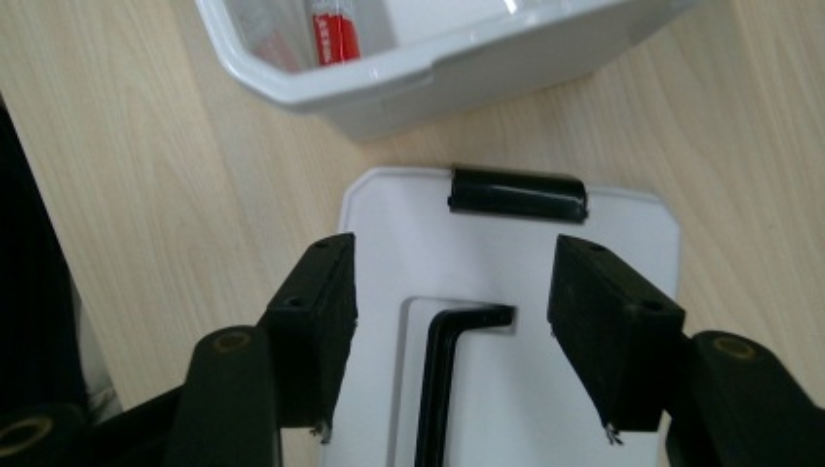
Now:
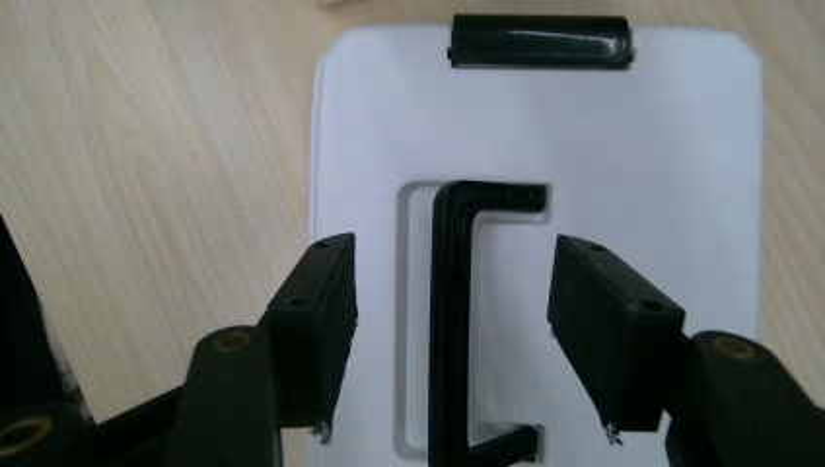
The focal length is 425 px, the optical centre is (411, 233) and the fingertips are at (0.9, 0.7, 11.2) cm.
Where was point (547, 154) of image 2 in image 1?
[517, 285]
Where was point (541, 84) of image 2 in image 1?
[517, 229]
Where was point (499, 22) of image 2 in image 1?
[488, 178]
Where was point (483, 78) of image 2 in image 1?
[473, 222]
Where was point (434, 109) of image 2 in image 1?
[434, 243]
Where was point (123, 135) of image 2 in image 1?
[180, 226]
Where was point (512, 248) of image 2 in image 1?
[486, 357]
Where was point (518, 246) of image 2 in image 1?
[491, 355]
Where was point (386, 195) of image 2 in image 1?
[392, 303]
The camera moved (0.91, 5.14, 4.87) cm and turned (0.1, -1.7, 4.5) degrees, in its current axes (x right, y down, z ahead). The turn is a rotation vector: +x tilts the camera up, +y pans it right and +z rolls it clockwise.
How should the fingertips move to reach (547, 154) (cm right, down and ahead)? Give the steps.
In image 1: (517, 285)
Lens distortion: small
Without the rotation = (517, 285) rotated by (-0.1, 1.7, -4.5) degrees = (534, 277)
Shift in y = 277 - 154 = 123 px
Pixels from centre = 277 - 233 = 44 px
Depth = (focal length * move down - pixels from centre * move ahead) / shift = (425 * 5.14 - 44 * 4.87) / 123 = (2184.5 - 214.28) / 123 = 1970.22 / 123 = 16.0 cm
Right of the camera = (x - centre x) * depth / focal length = (547 - 411) * 16.0 / 425 = 5.1 cm
Down from the camera = (y - centre y) * depth / focal length = (154 - 233) * 16.0 / 425 = -3.0 cm
Offset = (right, down, depth) - fingertips = (5.1, -3.0, 16.0) - (0.9, 0.7, 11.2) = (4.2, -3.7, 4.8) cm
Would closing now pinch that exact spot? no
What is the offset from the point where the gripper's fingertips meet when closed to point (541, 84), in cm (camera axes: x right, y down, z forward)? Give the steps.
In image 1: (517, 229)
Lens distortion: small
Without the rotation = (517, 229) rotated by (-0.1, 1.7, -4.5) degrees = (530, 221)
Shift in y = 221 - 84 = 137 px
Pixels from centre = 221 - 233 = -12 px
Depth = (focal length * move down - pixels from centre * move ahead) / shift = (425 * 5.14 - (-12) * 4.87) / 137 = (2184.5 - (-58.44)) / 137 = 2242.94 / 137 = 16.4 cm
Right of the camera = (x - centre x) * depth / focal length = (541 - 411) * 16.4 / 425 = 5.0 cm
Down from the camera = (y - centre y) * depth / focal length = (84 - 233) * 16.4 / 425 = -5.7 cm
Offset = (right, down, depth) - fingertips = (5.0, -5.7, 16.4) - (0.9, 0.7, 11.2) = (4.1, -6.4, 5.2) cm
Would closing now pinch that exact spot? no
